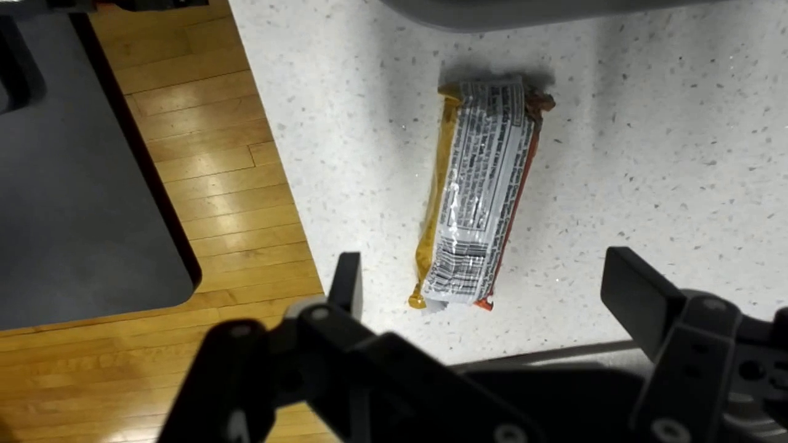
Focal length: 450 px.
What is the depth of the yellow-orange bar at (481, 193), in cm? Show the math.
Actual size ~ 11.2 cm
Endpoints: (466, 303), (499, 76)
Size in the image = sqrt((499 - 466)**2 + (303 - 76)**2) = 229 px
Distance = focal length * actual size / size in the image = 450 * 11.2 / 229 = 22.0 cm
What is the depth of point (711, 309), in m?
0.110
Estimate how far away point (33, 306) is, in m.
0.323
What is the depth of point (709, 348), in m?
0.089
